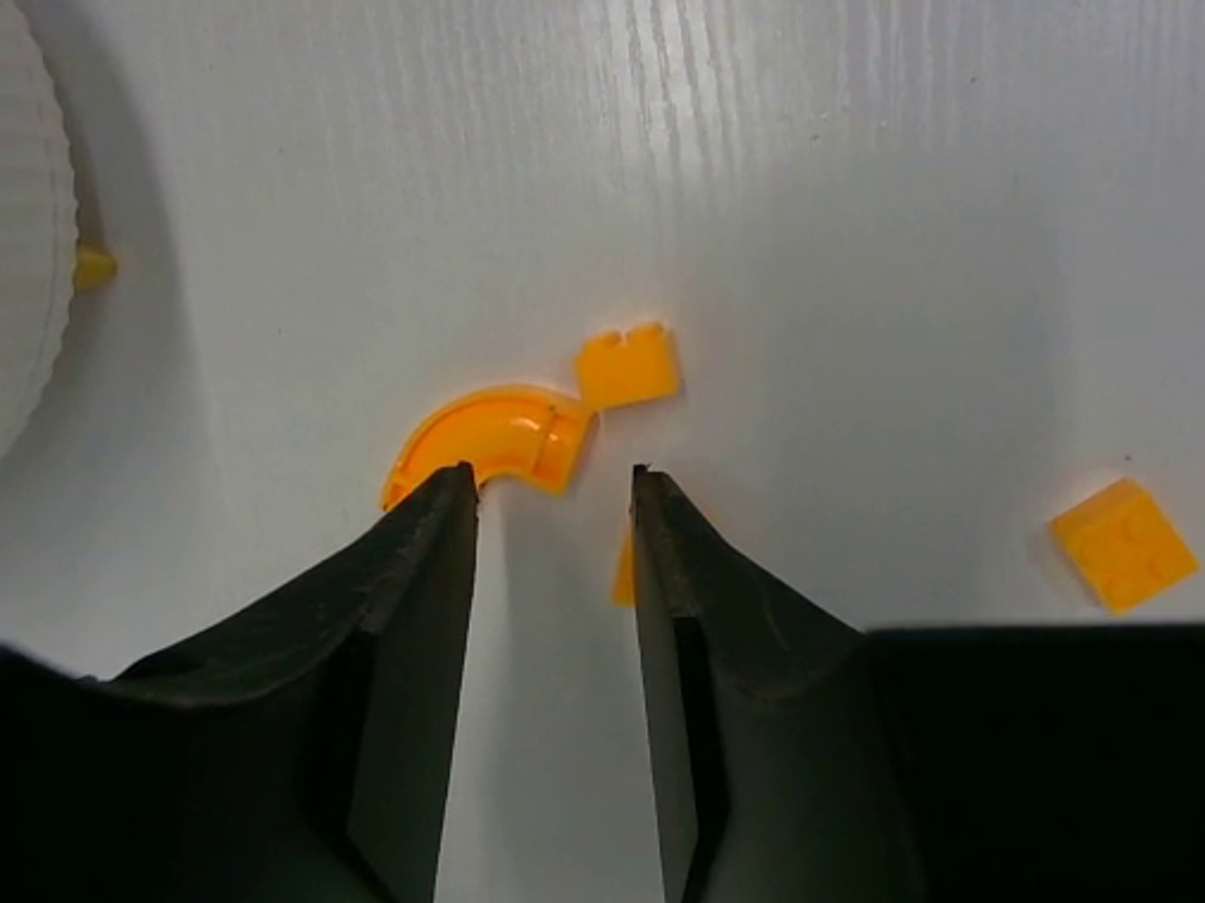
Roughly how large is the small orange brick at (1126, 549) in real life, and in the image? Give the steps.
Real size ~ 1.8 cm
Endpoints: (1093, 499), (1156, 594)
Size in the image = sqrt((1156 - 1093)**2 + (594 - 499)**2) = 114 px
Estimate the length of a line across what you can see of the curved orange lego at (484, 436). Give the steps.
Real size ~ 1.6 cm
Endpoints: (480, 391), (488, 479)
Size in the image = sqrt((488 - 480)**2 + (479 - 391)**2) = 88 px
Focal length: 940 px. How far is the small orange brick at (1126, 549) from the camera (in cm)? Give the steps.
Depth = focal length * real size / size in the image = 940 * 1.8 / 114 = 14.8 cm
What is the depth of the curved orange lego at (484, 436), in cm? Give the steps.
Depth = focal length * real size / size in the image = 940 * 1.6 / 88 = 17.1 cm
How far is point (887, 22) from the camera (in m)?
0.152
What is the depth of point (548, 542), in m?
0.178
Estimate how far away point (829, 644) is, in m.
0.079
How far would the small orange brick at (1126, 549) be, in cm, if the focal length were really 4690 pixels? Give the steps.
Depth = focal length * real size / size in the image = 4690 * 1.8 / 114 = 74.1 cm
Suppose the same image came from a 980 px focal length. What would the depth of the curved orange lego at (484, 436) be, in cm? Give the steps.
Depth = focal length * real size / size in the image = 980 * 1.6 / 88 = 17.8 cm
